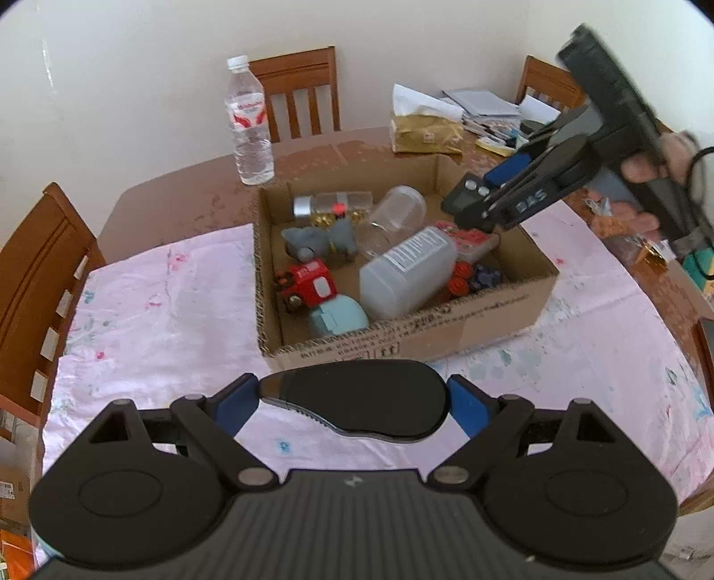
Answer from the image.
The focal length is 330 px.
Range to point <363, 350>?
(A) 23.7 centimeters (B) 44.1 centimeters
(A) 23.7 centimeters
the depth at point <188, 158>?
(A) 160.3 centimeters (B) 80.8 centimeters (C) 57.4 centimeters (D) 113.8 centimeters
(D) 113.8 centimeters
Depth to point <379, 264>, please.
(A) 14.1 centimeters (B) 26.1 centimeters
(B) 26.1 centimeters
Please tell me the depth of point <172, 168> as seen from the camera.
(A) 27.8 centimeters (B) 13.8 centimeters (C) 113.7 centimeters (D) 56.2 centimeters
(C) 113.7 centimeters
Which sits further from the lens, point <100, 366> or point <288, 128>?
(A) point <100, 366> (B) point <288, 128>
(B) point <288, 128>
